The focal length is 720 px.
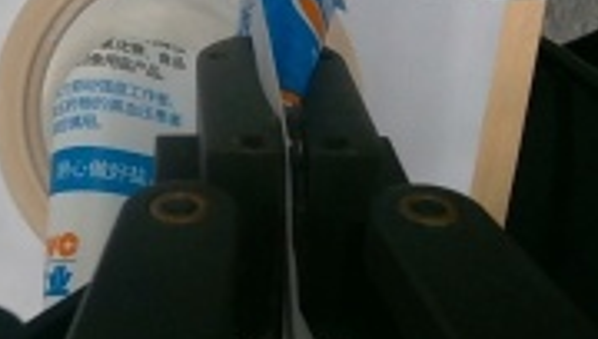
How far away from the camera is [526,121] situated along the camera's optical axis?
35.2cm

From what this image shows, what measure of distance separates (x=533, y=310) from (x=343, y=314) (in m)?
0.028

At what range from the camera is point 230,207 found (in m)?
0.080

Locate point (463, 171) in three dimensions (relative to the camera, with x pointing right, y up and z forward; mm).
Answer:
(60, 0, 278)

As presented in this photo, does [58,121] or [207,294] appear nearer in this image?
[207,294]

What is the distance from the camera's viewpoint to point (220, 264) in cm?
7.1

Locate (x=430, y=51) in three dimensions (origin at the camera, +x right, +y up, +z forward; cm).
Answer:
(4.8, 4.4, 27.4)

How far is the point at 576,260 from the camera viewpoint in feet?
1.182

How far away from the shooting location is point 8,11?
22.3 centimetres

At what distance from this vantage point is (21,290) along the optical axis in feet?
0.746

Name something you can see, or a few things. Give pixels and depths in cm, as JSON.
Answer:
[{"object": "beige tape roll", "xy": [28, 51], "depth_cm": 13.9}]

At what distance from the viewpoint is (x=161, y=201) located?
0.081m

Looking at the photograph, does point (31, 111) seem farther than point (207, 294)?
Yes

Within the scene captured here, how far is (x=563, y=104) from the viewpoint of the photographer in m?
0.359

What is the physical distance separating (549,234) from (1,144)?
27.9cm

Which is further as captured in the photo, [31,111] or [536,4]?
[536,4]

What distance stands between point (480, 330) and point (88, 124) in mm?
71
